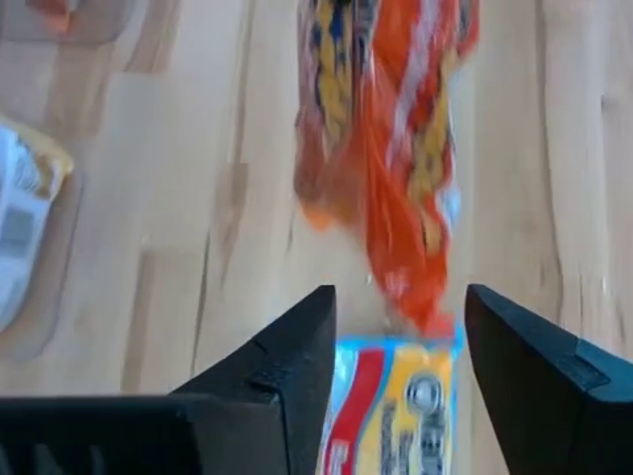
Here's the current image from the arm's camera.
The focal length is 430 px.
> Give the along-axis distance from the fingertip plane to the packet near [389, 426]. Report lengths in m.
0.081 m.
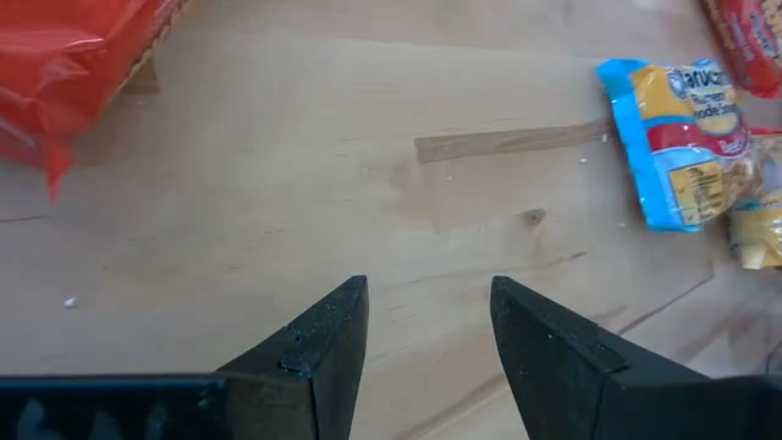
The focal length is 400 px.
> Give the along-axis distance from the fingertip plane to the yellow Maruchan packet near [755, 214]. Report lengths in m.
0.199 m.
